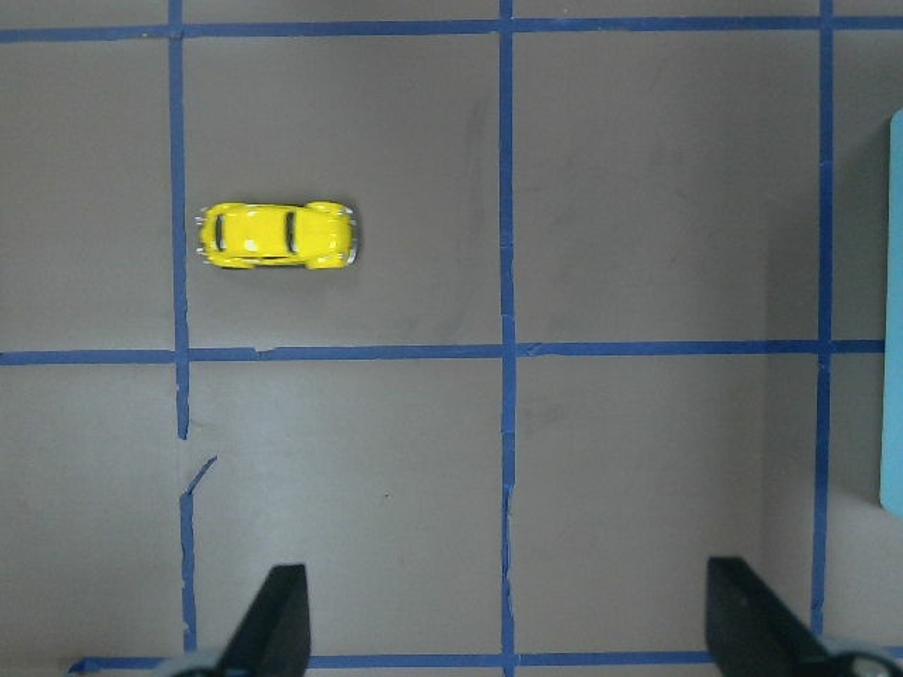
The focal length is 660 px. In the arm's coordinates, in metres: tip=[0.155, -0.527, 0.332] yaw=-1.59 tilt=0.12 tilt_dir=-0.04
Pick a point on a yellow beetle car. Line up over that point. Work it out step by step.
Yellow beetle car: at (243, 236)
Where the gripper would land: (471, 420)
Offset right in the picture ≈ -0.161 m
Offset up in the picture ≈ 0.138 m
Picture right, in the arm's axes = (cos(yaw), sin(yaw)) = (cos(-1.59), sin(-1.59)) = (-0.019, -1.000)
Picture up, in the arm's axes = (-sin(yaw), cos(yaw)) = (1.000, -0.019)
Move = offset right × picture right + offset up × picture up = -0.161 × (-0.019, -1.000) + 0.138 × (1.000, -0.019) = (0.141, 0.158) m
New position = tip + move = (0.155, -0.527) + (0.141, 0.158) = (0.296, -0.369) m
Distance to move = √(0.141² + 0.158²) = 0.212 m
Lined up before moving (within 0.02 m)? 0.212 ≥ 0.02, so no
